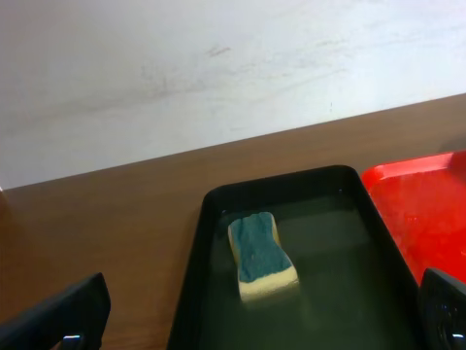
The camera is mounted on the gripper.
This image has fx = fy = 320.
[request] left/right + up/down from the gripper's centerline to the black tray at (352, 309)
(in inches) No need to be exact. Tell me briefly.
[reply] Translate 3 inches right and 6 inches down.
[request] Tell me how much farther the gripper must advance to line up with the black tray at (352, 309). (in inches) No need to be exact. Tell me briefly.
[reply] Roughly 5 inches.
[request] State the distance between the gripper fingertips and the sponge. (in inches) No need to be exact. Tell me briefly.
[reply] 8 inches from the fingertips.
